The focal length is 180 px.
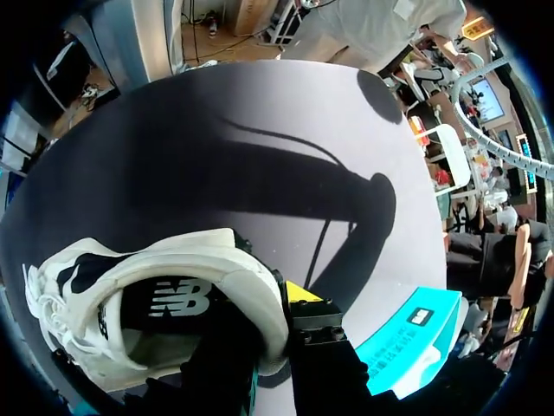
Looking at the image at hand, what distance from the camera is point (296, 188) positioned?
27.9cm

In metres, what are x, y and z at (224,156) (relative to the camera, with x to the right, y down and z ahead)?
(-0.074, -0.082, 0.253)

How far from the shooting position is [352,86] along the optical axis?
367 millimetres

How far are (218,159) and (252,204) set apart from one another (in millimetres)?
83

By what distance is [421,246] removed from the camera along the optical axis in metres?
0.371

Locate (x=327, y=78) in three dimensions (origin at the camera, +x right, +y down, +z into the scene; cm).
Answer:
(12.6, -32.3, 34.3)

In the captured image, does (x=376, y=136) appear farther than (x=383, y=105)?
No

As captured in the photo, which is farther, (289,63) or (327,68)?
(327,68)

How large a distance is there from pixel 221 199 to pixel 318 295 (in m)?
0.209

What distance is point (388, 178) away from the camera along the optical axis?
35.0 centimetres

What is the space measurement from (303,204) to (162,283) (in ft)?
0.749

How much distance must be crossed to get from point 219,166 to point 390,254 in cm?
36.9

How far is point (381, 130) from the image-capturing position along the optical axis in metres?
0.370

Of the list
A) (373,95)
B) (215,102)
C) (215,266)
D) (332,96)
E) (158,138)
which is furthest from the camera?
(373,95)

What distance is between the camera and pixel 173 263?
0.236 ft

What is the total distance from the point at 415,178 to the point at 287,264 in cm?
43.1

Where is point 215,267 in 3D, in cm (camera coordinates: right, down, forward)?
(-2.5, 2.3, 7.3)

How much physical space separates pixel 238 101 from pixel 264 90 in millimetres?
59

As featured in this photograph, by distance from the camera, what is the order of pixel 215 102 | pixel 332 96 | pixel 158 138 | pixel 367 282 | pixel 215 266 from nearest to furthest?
1. pixel 215 266
2. pixel 158 138
3. pixel 215 102
4. pixel 367 282
5. pixel 332 96

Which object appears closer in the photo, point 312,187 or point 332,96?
point 312,187

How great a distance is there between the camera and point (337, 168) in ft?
1.010

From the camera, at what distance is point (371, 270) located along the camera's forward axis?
1.006ft

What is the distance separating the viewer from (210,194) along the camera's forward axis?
0.241 m
